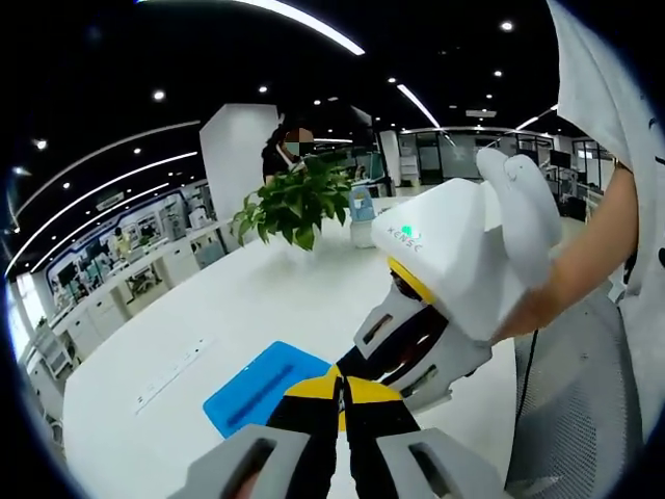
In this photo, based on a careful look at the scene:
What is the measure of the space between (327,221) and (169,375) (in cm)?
103.7

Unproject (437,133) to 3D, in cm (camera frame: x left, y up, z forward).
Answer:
(-249.3, 356.7, 463.1)

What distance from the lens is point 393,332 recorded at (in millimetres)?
134

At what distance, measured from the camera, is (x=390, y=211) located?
0.291 ft

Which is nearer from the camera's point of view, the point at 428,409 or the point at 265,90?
the point at 428,409

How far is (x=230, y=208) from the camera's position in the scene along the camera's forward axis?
279.2cm

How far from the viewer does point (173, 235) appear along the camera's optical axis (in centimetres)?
230.1

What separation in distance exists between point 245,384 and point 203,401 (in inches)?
4.49

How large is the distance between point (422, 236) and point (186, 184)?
5.699 m

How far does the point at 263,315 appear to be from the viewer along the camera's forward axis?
48.5 centimetres

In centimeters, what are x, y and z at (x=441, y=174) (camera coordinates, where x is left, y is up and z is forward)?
(-262.6, 254.2, 512.9)

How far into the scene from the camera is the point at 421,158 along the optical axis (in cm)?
517.1

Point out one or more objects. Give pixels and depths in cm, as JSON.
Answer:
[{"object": "potted plant", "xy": [297, 203], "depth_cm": 54.9}]

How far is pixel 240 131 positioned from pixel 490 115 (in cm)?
548.7

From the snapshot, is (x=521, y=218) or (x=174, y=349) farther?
(x=174, y=349)

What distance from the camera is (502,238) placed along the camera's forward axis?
6.2 cm

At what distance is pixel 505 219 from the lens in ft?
0.189

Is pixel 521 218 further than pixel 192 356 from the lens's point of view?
No
